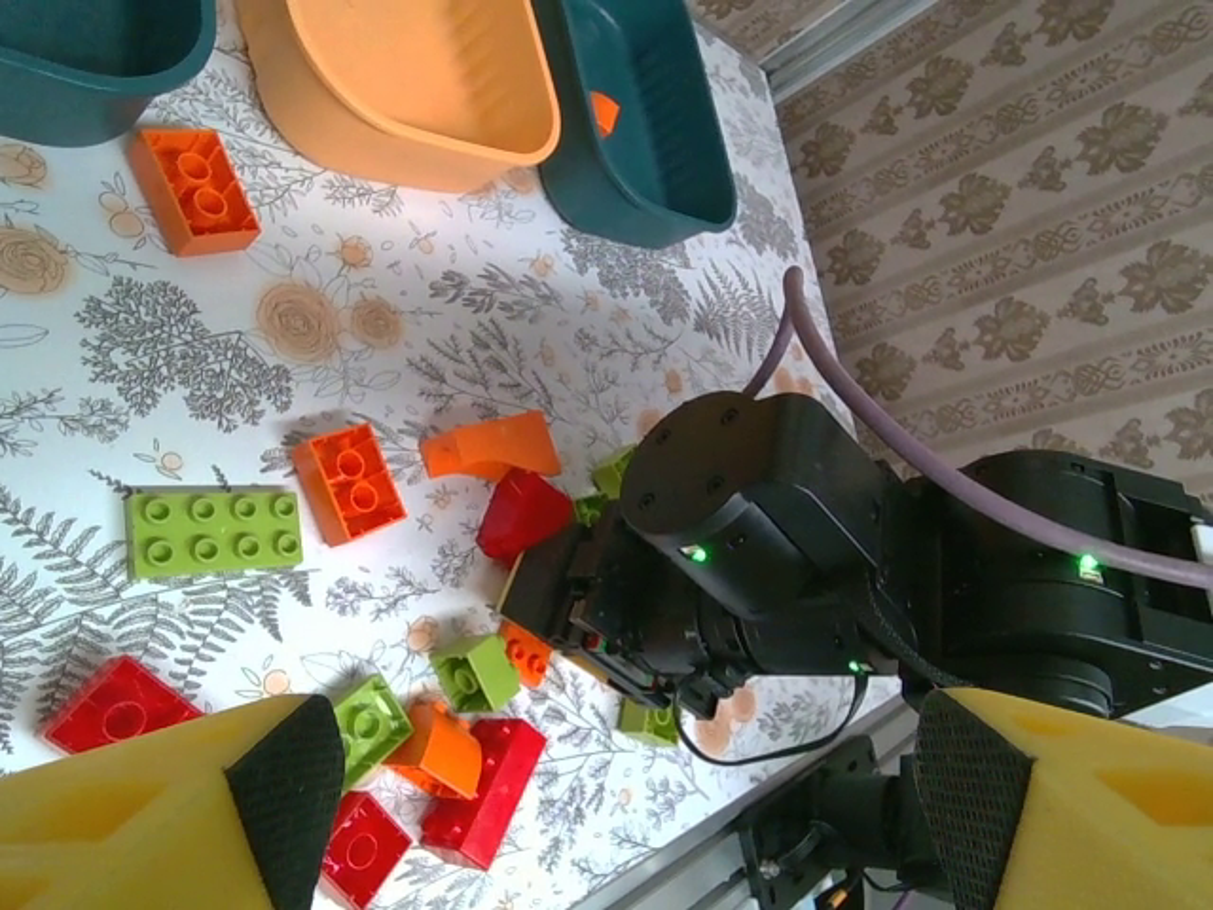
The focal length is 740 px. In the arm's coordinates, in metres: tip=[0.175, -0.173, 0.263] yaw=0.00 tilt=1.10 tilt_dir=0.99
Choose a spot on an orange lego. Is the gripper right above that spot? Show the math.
Orange lego: pixel (182, 169)
Where the gripper would land: (94, 750)
Gap right in the picture ≈ -0.026 m, after correcting for the viewing angle (in raw pixels, the point is right of the landing spot)
Gap up in the picture ≈ 0.225 m
Picture right, in the arm's axes = (cos(yaw), sin(yaw)) = (cos(0.00), sin(0.00)) = (1.000, 0.000)
Picture up, in the arm's axes = (-sin(yaw), cos(yaw)) = (0.000, 1.000)
Move = gap right × picture right + gap up × picture up = -0.026 × (1.000, 0.000) + 0.225 × (0.000, 1.000) = (-0.026, 0.225) m
New position = tip + move = (0.175, -0.173) + (-0.026, 0.225) = (0.149, 0.052) m
Distance to move = √((-0.026)² + 0.225²) = 0.226 m
Lined up (within 0.02 m)? 0.226 ≥ 0.02, so no
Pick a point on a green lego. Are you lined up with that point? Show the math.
Green lego: pixel (199, 531)
Where the gripper would land: (94, 750)
Gap right in the picture ≈ 0.015 m
Gap up in the picture ≈ 0.080 m
Picture right, in the arm's axes = (cos(yaw), sin(yaw)) = (cos(0.00), sin(0.00)) = (1.000, 0.000)
Picture up, in the arm's axes = (-sin(yaw), cos(yaw)) = (0.000, 1.000)
Move = gap right × picture right + gap up × picture up = 0.015 × (1.000, 0.000) + 0.080 × (0.000, 1.000) = (0.015, 0.080) m
New position = tip + move = (0.175, -0.173) + (0.015, 0.080) = (0.190, -0.093) m
Distance to move = √(0.015² + 0.080²) = 0.081 m
Lined up (within 0.02 m)? 0.081 ≥ 0.02, so no
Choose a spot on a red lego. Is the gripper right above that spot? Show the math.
Red lego: pixel (461, 829)
Where the gripper would land: (94, 750)
Gap right in the picture ≈ 0.138 m
Gap up in the picture ≈ -0.031 m
Picture right, in the arm's axes = (cos(yaw), sin(yaw)) = (cos(0.00), sin(0.00)) = (1.000, 0.000)
Picture up, in the arm's axes = (-sin(yaw), cos(yaw)) = (0.000, 1.000)
Move = gap right × picture right + gap up × picture up = 0.138 × (1.000, 0.000) + (-0.031) × (0.000, 1.000) = (0.138, -0.031) m
New position = tip + move = (0.175, -0.173) + (0.138, -0.031) = (0.313, -0.204) m
Distance to move = √(0.138² + (-0.031)²) = 0.141 m
Lined up (within 0.02 m)? 0.141 ≥ 0.02, so no
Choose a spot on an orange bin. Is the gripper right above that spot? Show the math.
Orange bin: pixel (431, 95)
Where the gripper would land: (94, 750)
Gap right in the picture ≈ 0.090 m
Gap up in the picture ≈ 0.371 m
Picture right, in the arm's axes = (cos(yaw), sin(yaw)) = (cos(0.00), sin(0.00)) = (1.000, 0.000)
Picture up, in the arm's axes = (-sin(yaw), cos(yaw)) = (0.000, 1.000)
Move = gap right × picture right + gap up × picture up = 0.090 × (1.000, 0.000) + 0.371 × (0.000, 1.000) = (0.090, 0.371) m
New position = tip + move = (0.175, -0.173) + (0.090, 0.371) = (0.265, 0.198) m
Distance to move = √(0.090² + 0.371²) = 0.382 m
Lined up (within 0.02 m)? 0.382 ≥ 0.02, so no
